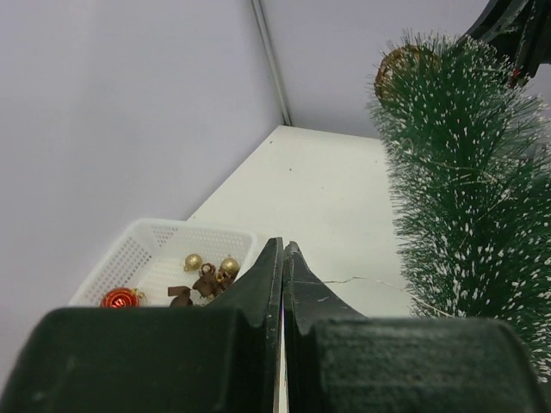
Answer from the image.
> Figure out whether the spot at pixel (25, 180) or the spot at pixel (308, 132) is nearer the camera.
The spot at pixel (25, 180).
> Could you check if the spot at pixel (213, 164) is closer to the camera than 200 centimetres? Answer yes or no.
Yes.
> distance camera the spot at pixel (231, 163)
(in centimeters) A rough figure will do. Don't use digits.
One hundred three centimetres.
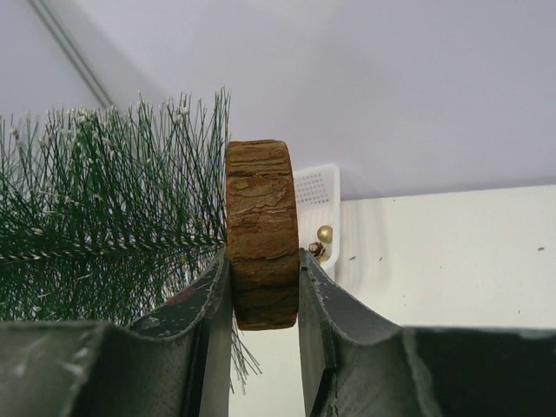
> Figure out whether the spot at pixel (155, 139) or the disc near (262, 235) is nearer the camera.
The disc near (262, 235).
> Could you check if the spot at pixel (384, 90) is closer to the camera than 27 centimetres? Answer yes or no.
No.
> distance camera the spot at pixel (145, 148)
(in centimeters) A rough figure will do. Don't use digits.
Sixteen centimetres.
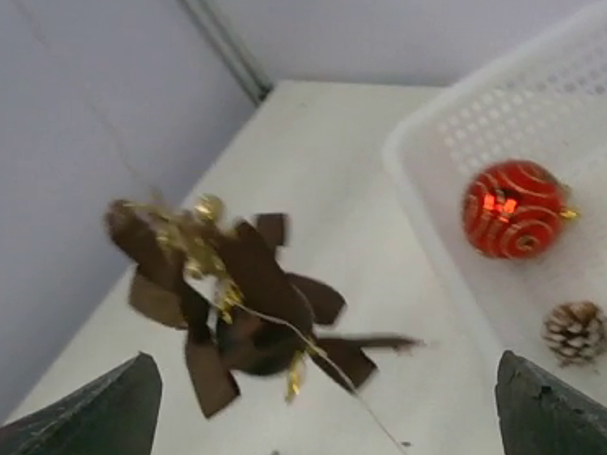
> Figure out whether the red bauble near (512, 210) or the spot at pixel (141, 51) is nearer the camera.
The red bauble near (512, 210).
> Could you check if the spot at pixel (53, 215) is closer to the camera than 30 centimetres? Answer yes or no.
No.
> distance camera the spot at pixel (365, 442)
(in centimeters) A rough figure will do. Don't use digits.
Forty-seven centimetres.
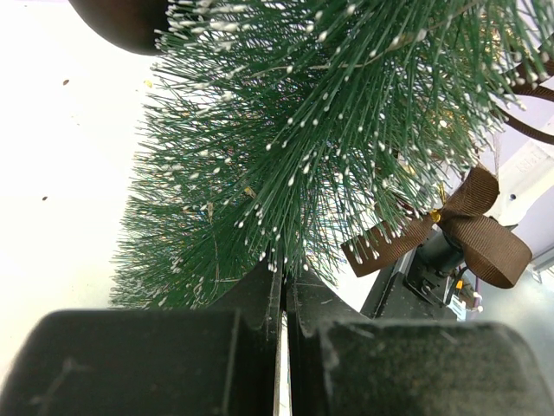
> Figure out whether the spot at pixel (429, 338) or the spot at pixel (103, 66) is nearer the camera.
The spot at pixel (429, 338).
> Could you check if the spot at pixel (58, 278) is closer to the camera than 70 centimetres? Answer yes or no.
Yes.
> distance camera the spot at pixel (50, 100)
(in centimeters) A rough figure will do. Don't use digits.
Forty-two centimetres.
